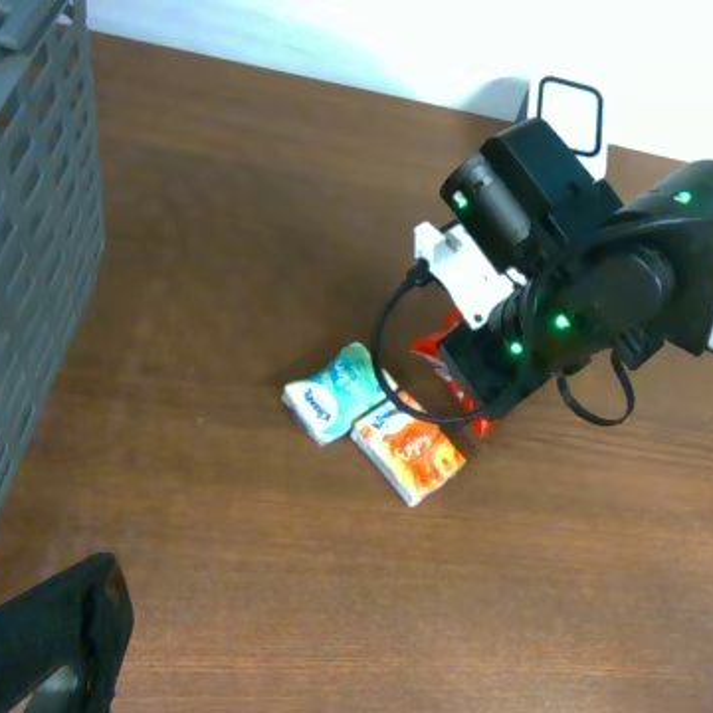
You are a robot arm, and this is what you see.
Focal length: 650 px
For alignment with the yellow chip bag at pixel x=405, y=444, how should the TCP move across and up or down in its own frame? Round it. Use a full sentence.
It's 3 cm to the left and 20 cm down in the gripper's frame.
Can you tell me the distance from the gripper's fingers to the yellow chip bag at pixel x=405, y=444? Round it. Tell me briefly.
My estimate: 39 cm.
